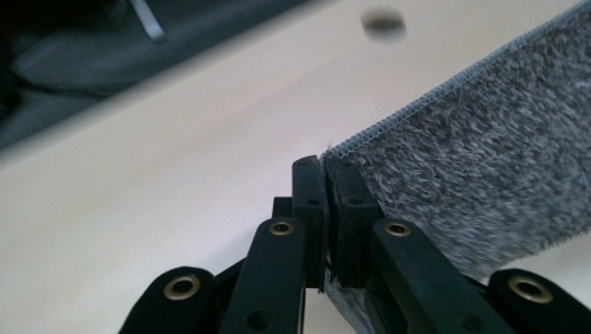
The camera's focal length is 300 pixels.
What distance separates point (180, 144) from the camera?

28.4 cm or so.

I'd like to know the distance between point (239, 113) and point (180, 144).

Roughly 6.3 cm in a straight line.

What depth would a depth sensor at the camera report for point (252, 316)?

The depth is 5.2 cm.

How far does the camera sit from point (239, 113)?

Somewhere near 29.7 cm.

